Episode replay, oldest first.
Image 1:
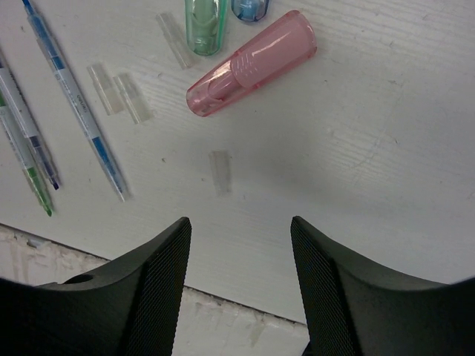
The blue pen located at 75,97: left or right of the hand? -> left
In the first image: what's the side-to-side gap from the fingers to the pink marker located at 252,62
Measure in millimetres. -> right by 7
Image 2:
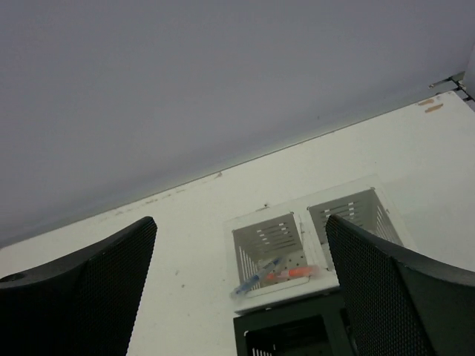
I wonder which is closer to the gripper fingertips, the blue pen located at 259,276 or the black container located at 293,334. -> blue pen
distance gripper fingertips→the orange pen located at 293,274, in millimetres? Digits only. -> 175
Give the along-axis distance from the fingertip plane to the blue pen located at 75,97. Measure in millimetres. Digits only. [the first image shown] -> 94
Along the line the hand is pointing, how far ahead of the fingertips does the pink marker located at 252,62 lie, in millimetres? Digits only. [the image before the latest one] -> 78
